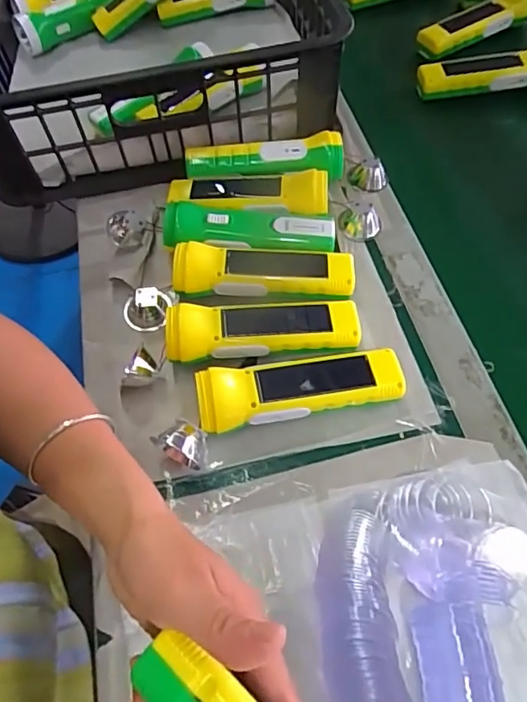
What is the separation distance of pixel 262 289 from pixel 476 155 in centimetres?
43.6

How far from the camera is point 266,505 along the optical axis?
1.367ft

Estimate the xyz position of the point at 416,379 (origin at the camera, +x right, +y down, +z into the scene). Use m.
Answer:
(0.129, 0.022, 0.463)

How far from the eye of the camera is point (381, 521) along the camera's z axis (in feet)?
1.319

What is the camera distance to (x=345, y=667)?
34.6 cm

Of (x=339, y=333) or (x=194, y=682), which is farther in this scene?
(x=339, y=333)

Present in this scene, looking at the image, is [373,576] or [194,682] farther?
[373,576]

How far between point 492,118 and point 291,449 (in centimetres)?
54.1

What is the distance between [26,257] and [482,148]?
126.4cm

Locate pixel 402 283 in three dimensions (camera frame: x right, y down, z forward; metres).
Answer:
(0.132, -0.066, 0.513)

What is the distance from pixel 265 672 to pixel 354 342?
0.864 ft

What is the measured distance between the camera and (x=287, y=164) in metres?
0.547

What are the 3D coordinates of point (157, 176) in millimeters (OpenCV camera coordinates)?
(-119, -196, 578)

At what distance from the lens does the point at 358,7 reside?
0.793 meters

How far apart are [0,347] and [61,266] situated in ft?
3.991

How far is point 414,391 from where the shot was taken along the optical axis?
454mm

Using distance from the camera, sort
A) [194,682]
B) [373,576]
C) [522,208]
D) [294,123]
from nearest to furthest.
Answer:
1. [194,682]
2. [373,576]
3. [294,123]
4. [522,208]

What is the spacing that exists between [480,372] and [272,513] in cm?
21.1

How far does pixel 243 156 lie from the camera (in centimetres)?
54.6

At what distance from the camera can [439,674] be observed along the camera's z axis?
1.086ft

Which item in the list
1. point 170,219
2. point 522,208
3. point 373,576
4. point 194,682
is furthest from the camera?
point 522,208

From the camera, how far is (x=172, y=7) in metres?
0.706

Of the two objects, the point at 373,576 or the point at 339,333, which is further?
the point at 339,333
